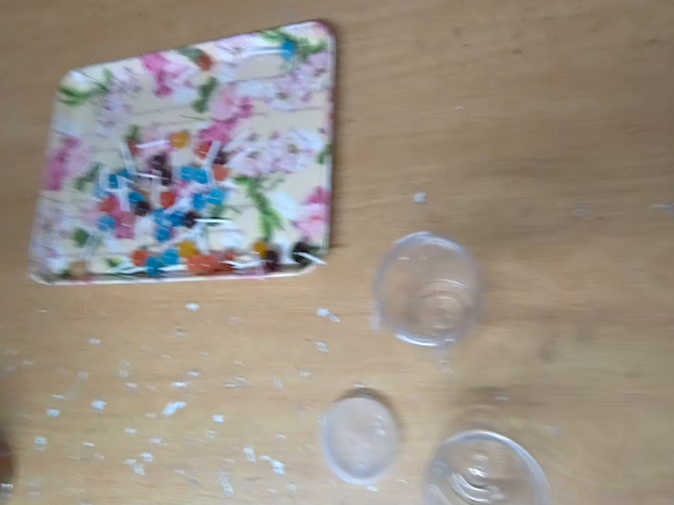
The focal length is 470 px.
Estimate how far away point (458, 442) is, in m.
0.32
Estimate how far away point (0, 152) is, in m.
0.52
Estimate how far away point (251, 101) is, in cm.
42.4
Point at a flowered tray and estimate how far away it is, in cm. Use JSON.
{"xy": [190, 142], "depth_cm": 43.5}
